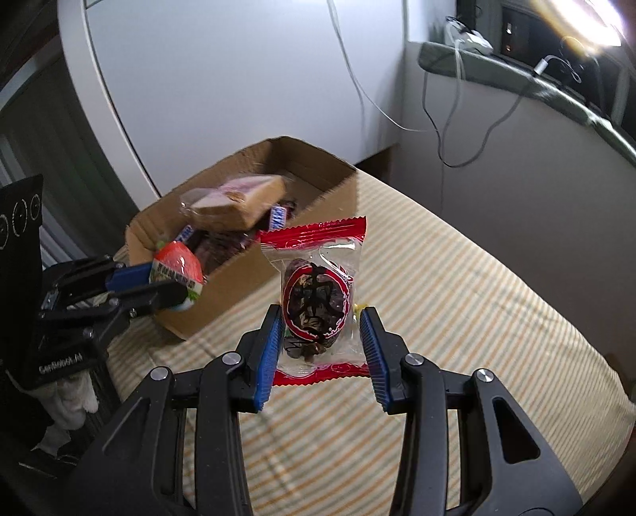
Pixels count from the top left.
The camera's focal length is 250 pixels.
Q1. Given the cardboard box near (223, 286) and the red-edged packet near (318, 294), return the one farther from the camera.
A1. cardboard box

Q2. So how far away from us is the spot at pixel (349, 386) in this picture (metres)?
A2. 0.180

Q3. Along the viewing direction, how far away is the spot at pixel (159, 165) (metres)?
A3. 0.299

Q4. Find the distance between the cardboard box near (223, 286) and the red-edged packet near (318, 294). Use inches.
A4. 5.0

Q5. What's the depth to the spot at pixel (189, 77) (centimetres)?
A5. 24.6

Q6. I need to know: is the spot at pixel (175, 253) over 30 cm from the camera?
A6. no

